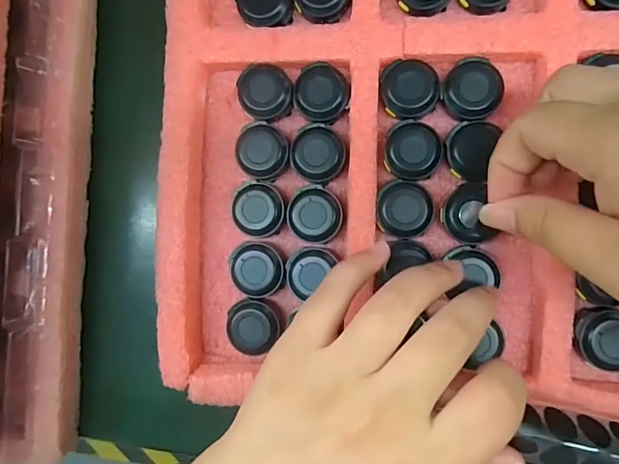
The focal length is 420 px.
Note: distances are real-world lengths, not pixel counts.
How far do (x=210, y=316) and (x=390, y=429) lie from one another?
0.132m

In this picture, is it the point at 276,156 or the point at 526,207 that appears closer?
the point at 526,207

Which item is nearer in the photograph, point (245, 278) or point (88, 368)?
point (245, 278)

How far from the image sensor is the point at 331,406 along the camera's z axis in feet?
0.496

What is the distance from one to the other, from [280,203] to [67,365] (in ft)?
0.529

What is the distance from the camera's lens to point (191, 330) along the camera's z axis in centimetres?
23.6

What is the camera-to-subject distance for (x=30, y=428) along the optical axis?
25.1cm

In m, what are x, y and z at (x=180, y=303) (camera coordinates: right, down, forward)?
(-0.069, 0.038, 0.229)

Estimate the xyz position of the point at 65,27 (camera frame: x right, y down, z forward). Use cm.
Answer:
(-13.9, -11.7, 24.3)

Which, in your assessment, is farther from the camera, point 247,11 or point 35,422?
point 35,422

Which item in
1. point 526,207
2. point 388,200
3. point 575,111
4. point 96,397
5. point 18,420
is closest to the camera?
point 575,111

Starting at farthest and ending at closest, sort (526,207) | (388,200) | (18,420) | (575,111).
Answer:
(18,420) → (388,200) → (526,207) → (575,111)

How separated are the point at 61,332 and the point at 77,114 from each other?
0.127m

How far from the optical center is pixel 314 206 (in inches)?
8.66

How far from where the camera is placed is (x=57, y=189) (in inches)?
9.70

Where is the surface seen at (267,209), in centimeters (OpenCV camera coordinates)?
(-2.2, -1.2, 22.4)

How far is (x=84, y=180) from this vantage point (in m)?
0.259

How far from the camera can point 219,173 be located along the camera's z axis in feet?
0.795

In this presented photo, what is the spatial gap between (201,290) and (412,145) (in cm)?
14.2

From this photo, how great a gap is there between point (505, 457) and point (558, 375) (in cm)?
6.0

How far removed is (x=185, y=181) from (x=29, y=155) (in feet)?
0.304

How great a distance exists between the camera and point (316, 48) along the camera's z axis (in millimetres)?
218

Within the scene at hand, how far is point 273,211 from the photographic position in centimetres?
22.5
